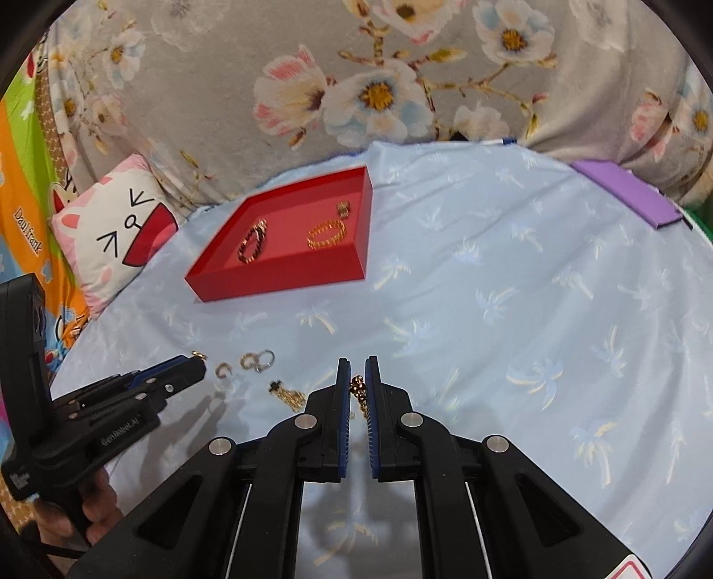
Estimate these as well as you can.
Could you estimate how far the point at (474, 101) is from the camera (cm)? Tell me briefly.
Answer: Somewhere near 41.4 centimetres.
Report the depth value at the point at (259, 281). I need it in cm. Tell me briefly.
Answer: About 31.0 centimetres.
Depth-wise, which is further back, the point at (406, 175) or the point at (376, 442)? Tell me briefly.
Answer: The point at (406, 175) is farther.
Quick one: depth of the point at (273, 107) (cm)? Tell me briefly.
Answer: 45.5 centimetres.
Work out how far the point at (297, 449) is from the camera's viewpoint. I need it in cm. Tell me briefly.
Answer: Its depth is about 6.5 centimetres.
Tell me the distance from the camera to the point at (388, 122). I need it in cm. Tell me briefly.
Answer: Estimated at 48.6 centimetres.
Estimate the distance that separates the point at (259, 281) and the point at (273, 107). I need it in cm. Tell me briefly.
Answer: Best guess: 41.3 centimetres.
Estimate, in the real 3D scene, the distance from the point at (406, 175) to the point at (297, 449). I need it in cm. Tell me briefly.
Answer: The distance is about 46.3 centimetres.
